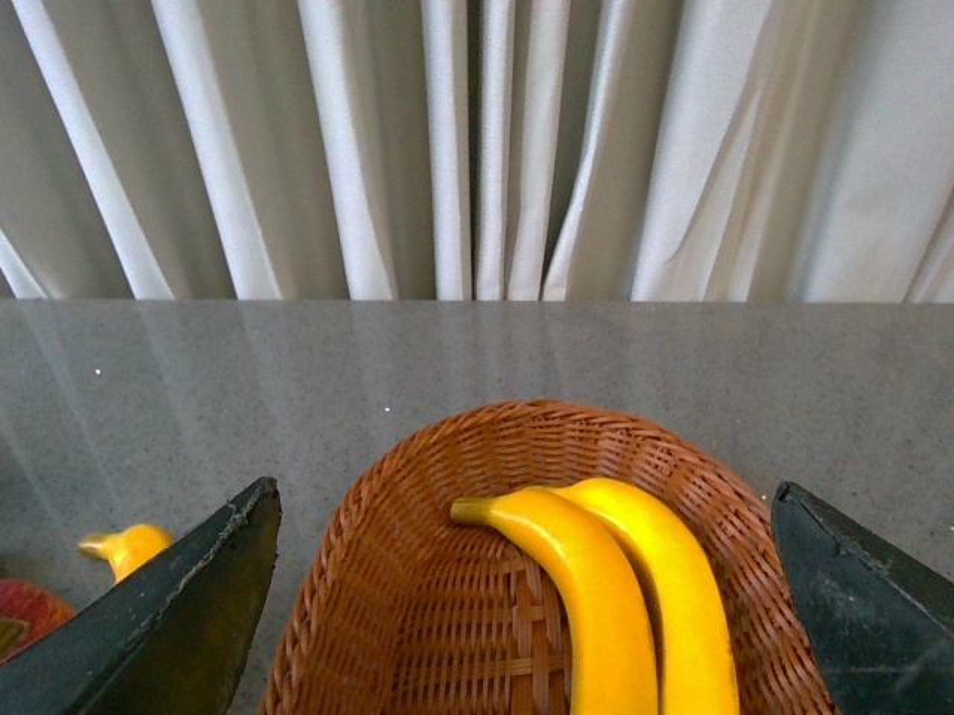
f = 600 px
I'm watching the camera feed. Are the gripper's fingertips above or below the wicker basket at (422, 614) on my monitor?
above
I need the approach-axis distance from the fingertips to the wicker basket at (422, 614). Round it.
5 inches
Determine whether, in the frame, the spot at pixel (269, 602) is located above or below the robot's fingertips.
below
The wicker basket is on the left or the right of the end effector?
left
